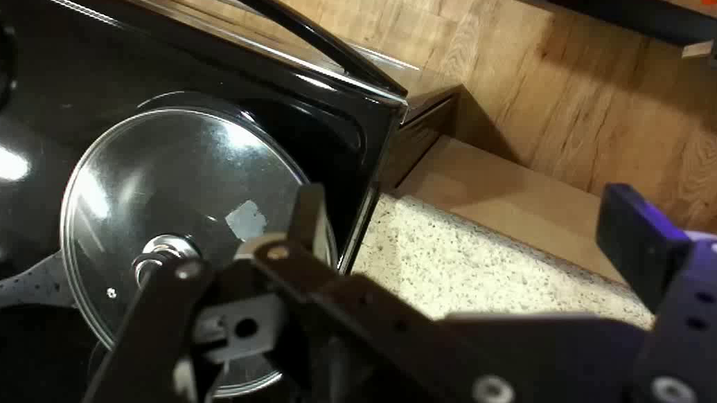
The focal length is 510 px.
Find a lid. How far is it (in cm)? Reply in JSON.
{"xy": [183, 183], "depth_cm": 45.7}
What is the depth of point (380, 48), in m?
1.411
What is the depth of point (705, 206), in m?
1.279
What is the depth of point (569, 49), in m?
1.296
